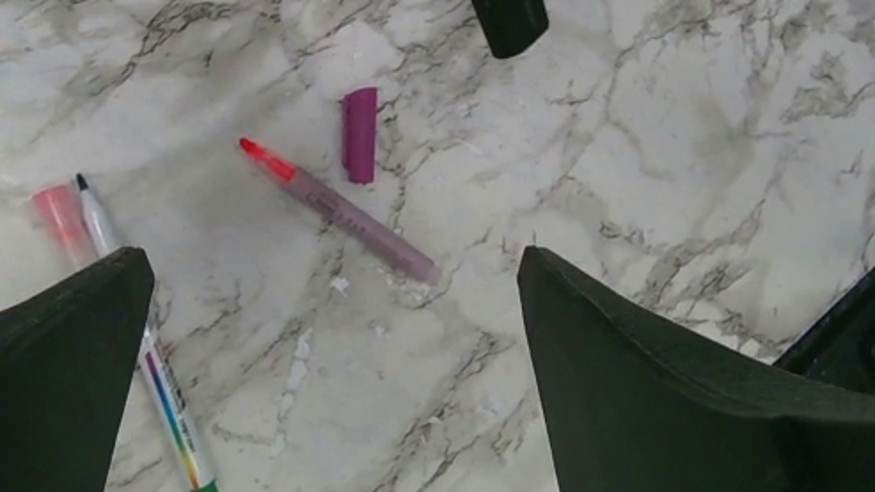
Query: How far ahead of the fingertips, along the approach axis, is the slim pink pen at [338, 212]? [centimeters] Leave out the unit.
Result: 9.7
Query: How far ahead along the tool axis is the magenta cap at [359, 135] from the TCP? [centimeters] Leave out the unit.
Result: 12.7
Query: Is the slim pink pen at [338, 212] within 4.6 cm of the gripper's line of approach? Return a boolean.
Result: false
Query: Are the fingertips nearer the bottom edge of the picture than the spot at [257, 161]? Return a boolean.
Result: true
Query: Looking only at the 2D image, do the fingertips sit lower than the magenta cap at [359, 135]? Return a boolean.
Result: true
